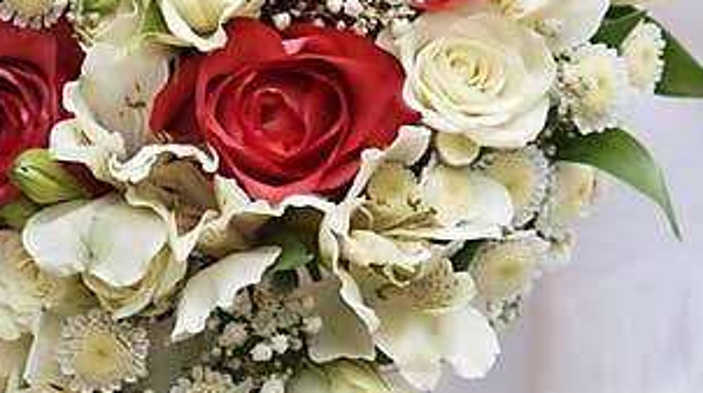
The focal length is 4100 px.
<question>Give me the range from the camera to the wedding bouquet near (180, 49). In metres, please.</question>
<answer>approx. 0.957 metres</answer>
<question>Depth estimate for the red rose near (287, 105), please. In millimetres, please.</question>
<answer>approx. 946 millimetres</answer>
